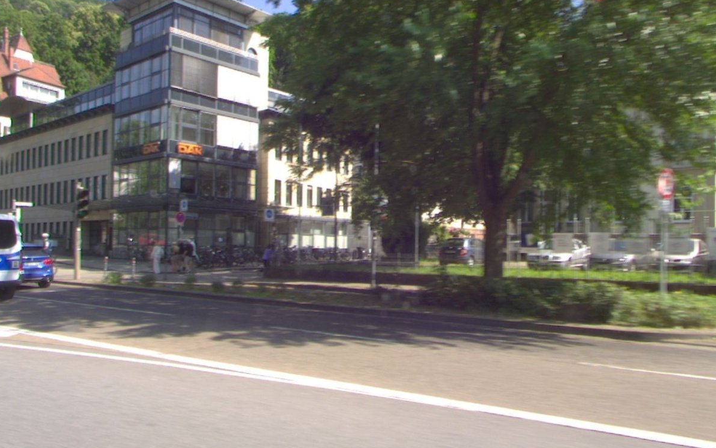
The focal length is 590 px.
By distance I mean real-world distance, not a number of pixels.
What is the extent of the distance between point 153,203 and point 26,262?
2344cm

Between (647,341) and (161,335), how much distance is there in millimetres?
8656

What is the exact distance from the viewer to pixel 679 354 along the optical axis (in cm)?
927

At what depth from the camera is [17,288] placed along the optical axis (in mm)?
16544

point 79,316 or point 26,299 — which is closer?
point 79,316

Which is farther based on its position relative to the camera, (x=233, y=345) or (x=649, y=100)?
(x=649, y=100)

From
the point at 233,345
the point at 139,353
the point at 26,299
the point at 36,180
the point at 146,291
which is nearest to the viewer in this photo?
the point at 139,353

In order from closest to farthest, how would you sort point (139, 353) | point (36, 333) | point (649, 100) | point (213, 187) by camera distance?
point (139, 353), point (36, 333), point (649, 100), point (213, 187)

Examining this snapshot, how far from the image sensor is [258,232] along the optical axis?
149ft

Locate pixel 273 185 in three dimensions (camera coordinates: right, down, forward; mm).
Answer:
(-6528, -2851, 45618)

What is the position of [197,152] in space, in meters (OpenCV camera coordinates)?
(-10.74, -4.60, 39.61)

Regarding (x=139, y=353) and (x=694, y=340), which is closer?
(x=139, y=353)

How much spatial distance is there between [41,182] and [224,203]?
22916mm

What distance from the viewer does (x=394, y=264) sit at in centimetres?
2624

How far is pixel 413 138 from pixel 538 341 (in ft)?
27.1

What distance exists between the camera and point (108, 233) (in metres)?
46.7

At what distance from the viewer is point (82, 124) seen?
4832 cm

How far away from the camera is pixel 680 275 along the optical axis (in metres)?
21.6

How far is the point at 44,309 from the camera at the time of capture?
13926 millimetres

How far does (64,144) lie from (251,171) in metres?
18.6

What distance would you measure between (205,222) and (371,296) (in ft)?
98.3

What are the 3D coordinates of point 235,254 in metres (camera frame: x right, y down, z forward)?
(-7.58, 1.83, 36.53)

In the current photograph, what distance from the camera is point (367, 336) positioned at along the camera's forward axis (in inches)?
409
